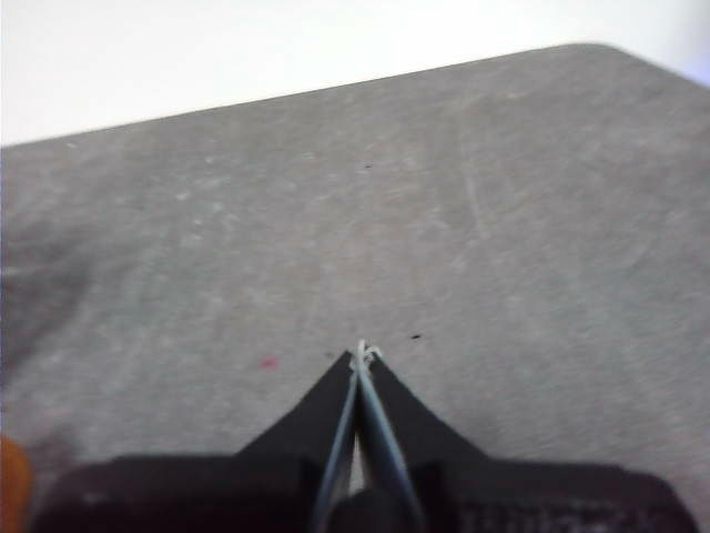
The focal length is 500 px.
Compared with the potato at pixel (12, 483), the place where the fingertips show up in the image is higher.
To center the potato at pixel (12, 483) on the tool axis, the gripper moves 6.4 inches left and 4.2 inches down.
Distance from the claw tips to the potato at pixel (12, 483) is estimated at 8.1 inches.
